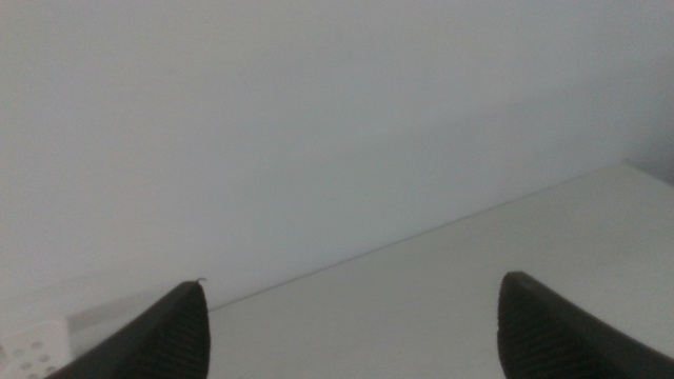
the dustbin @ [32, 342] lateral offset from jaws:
Left by 28.7 cm
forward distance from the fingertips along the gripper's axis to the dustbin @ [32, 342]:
26.4 cm
